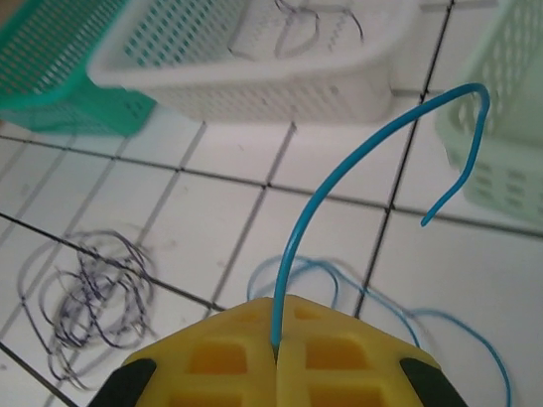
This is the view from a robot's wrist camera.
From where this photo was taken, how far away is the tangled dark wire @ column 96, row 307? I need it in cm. 32.2
